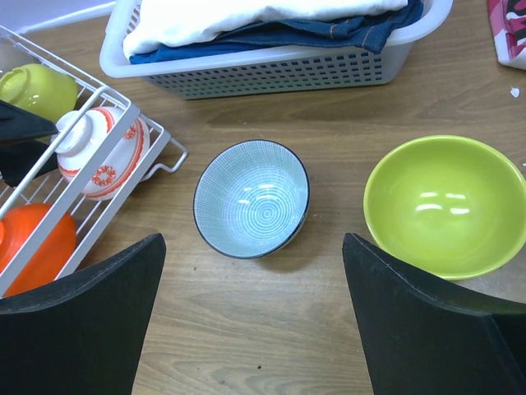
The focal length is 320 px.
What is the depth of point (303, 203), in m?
0.276
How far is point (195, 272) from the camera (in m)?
0.349
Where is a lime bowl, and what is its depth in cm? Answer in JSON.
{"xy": [444, 206], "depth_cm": 26.8}
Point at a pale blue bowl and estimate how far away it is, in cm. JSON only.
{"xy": [251, 198], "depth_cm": 32.8}
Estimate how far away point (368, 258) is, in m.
0.111
